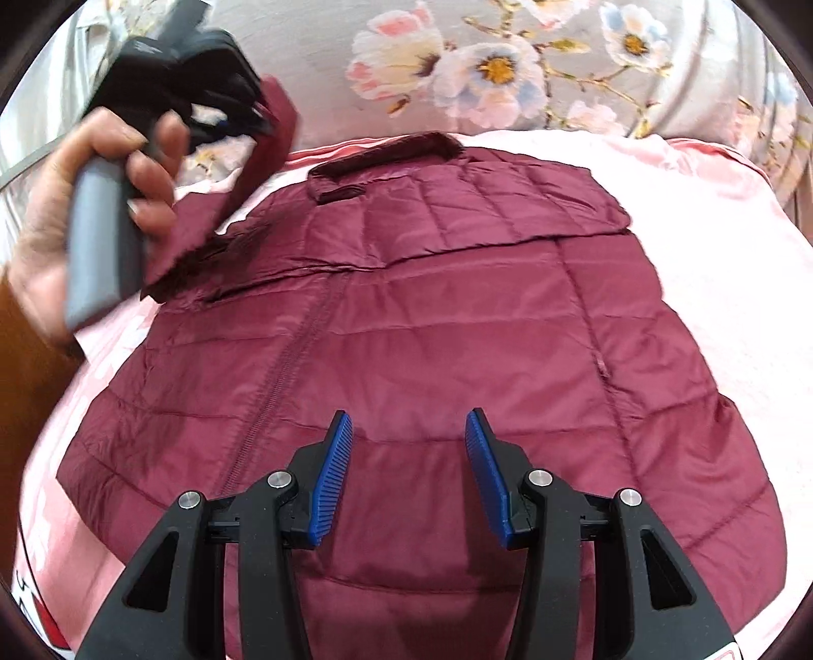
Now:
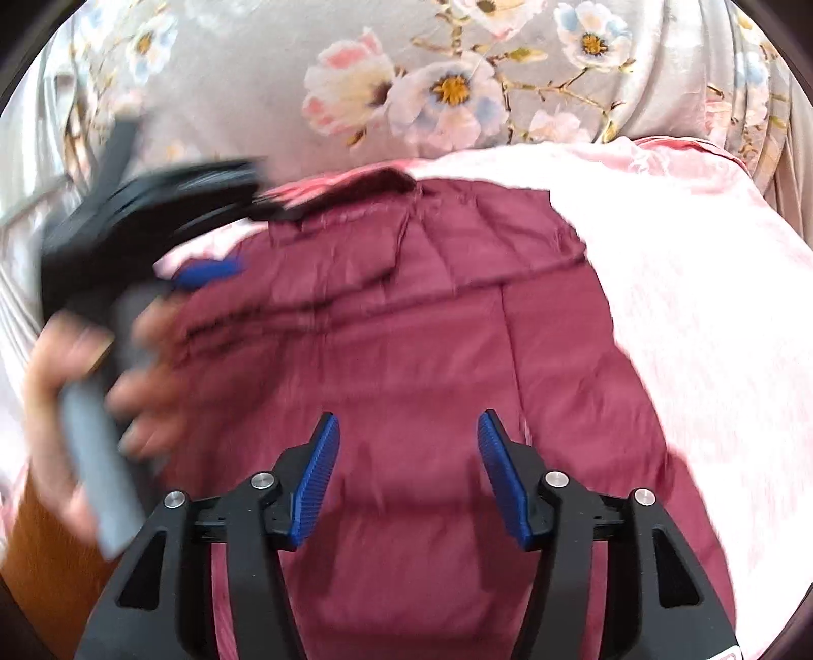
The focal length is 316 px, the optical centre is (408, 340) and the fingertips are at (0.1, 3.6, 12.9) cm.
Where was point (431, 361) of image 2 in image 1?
[502, 297]
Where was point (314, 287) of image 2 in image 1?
[363, 231]
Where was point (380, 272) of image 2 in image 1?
[435, 221]
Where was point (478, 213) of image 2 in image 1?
[528, 179]
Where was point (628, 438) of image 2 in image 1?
[688, 381]
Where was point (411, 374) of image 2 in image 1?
[483, 307]
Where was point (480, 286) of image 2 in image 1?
[538, 239]
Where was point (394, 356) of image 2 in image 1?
[463, 291]
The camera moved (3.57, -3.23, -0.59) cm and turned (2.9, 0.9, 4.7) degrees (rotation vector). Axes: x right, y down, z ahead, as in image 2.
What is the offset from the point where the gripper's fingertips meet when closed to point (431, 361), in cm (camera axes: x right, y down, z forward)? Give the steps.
Same point in image 1: (502, 297)
Lens distortion: small
Without the rotation = (502, 297) rotated by (-2.9, -0.9, -4.7) degrees = (493, 306)
Disparity in x = 493 − 431 = 62 px
Pixels from centre = 493 − 408 = 85 px
Depth = (focal length × move right − pixels from centre × move ahead) ÷ disparity = (316 × 3.57 − 85 × (-0.59)) ÷ 62 = (1128.12 − (-50.15)) ÷ 62 = 1178.27 ÷ 62 = 19.0 cm
Right of the camera = (x − centre x) × depth ÷ focal length = (431 − 408) × 19.0 ÷ 316 = 1.4 cm
Down from the camera = (y − centre y) × depth ÷ focal length = (361 − 340) × 19.0 ÷ 316 = 1.3 cm
Offset = (right, down, depth) − fingertips = (1.4, 1.3, 19.0) − (0.1, 3.6, 12.9) = (1.3, -2.3, 6.1) cm
If I closed now, would that point be between the fingertips? no
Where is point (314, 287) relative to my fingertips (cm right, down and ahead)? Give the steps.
Same point in image 1: (363, 231)
Lens distortion: small
Without the rotation = (363, 231) rotated by (-2.9, -0.9, -4.7) degrees = (351, 253)
Disparity in x = 351 − 314 = 37 px
Pixels from centre = 351 − 408 = -57 px
Depth = (focal length × move right − pixels from centre × move ahead) ÷ disparity = (316 × 3.57 − (-57) × (-0.59)) ÷ 37 = (1128.12 − 33.63) ÷ 37 = 1094.49 ÷ 37 = 29.6 cm
Right of the camera ≈ -9.2 cm
Down from the camera ≈ -5.3 cm
Offset = (right, down, depth) − fingertips = (-9.2, -5.3, 29.6) − (0.1, 3.6, 12.9) = (-9.3, -8.9, 16.7) cm
If I closed now, would that point be between the fingertips? no
